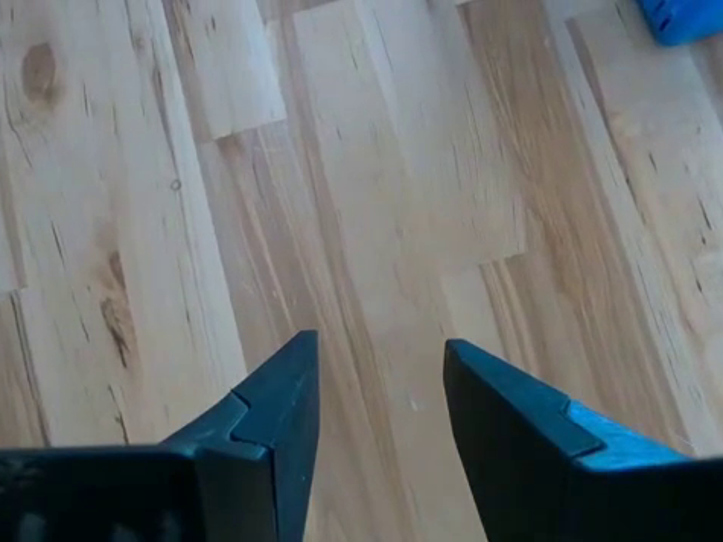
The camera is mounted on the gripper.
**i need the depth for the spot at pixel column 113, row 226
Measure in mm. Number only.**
218

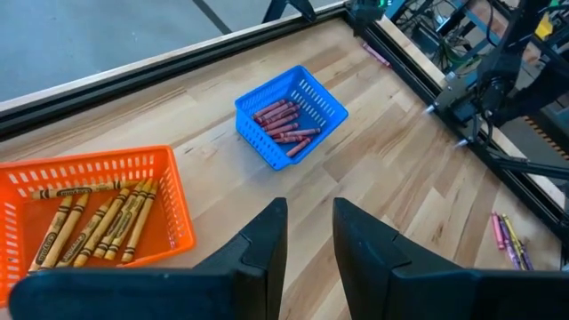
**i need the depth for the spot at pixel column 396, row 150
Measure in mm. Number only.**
551

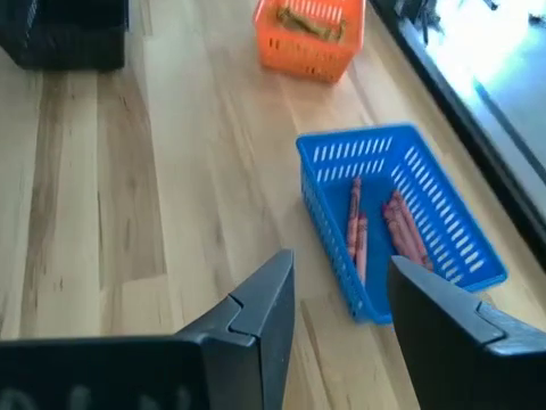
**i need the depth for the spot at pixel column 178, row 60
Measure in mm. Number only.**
404

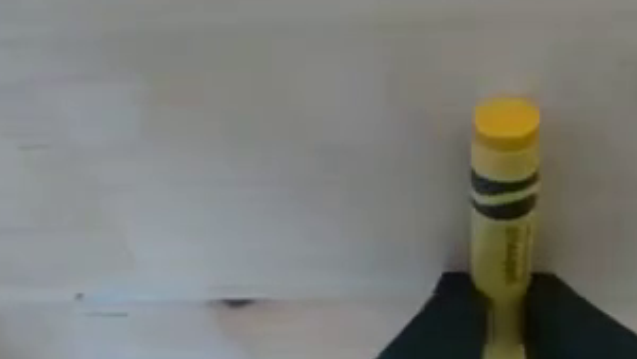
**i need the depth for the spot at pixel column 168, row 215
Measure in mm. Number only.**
105

